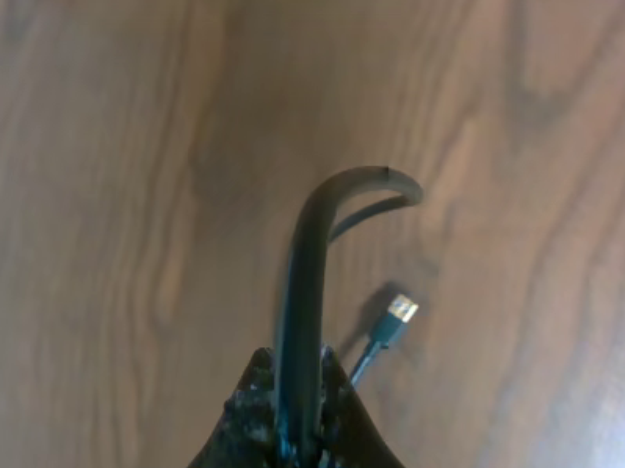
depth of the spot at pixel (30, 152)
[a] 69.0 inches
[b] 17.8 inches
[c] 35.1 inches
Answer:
[b]
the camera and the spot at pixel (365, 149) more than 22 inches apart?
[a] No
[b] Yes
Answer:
[a]
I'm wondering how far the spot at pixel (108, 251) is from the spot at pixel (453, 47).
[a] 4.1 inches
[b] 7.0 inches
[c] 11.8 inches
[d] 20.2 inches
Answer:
[c]
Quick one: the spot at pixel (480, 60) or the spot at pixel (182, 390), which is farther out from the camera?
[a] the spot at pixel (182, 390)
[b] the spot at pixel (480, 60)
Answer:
[a]
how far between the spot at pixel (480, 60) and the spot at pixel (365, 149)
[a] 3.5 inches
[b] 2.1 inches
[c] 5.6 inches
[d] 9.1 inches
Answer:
[a]
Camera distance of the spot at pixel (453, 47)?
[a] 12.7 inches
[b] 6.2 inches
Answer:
[a]
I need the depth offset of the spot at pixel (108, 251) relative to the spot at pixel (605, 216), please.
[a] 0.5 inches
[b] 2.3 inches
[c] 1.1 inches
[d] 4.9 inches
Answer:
[d]
